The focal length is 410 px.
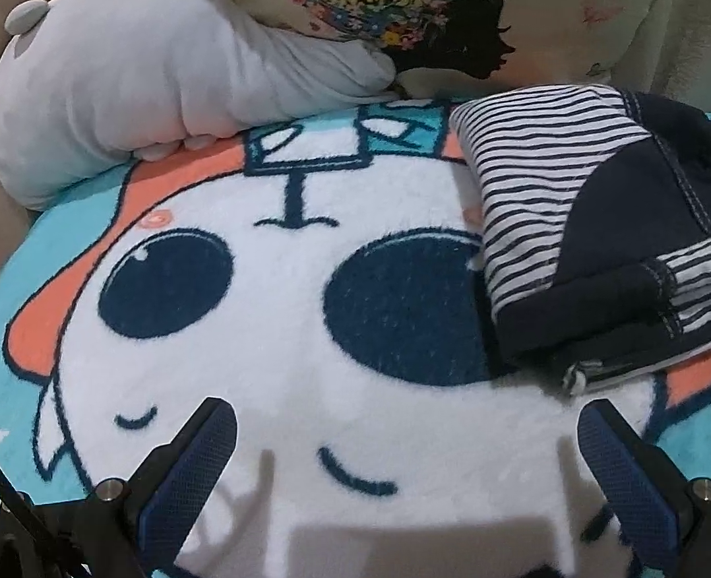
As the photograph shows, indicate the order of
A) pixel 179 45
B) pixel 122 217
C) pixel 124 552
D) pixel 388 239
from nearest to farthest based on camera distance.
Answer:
pixel 124 552
pixel 388 239
pixel 179 45
pixel 122 217

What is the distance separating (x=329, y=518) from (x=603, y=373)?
11.1 cm

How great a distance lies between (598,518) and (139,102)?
1.238ft

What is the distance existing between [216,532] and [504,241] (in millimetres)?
158

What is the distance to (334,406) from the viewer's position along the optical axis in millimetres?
157

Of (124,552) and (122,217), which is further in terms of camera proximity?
(122,217)

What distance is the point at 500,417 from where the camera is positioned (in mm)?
138

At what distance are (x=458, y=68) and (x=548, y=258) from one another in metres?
0.208

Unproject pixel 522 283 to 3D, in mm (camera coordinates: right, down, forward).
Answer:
(56, -2, 130)

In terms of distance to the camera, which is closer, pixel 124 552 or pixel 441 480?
pixel 124 552

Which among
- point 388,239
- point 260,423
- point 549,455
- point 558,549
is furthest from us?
point 388,239

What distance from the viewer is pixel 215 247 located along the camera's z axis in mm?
238

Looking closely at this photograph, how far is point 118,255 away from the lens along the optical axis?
25.7 cm

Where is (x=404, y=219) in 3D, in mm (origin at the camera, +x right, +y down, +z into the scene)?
(27, -38, 218)

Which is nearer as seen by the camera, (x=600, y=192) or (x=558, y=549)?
(x=558, y=549)

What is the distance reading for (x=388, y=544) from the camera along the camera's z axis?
118 millimetres

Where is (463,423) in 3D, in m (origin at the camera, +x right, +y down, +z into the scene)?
(0.039, 0.050, 0.141)

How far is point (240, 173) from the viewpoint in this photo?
0.287m

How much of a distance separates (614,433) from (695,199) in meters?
0.123

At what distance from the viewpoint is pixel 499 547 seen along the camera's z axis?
10.9 cm

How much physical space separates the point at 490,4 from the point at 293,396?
25.7 cm

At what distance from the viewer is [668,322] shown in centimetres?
11.7

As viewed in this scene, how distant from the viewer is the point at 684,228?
12.4cm
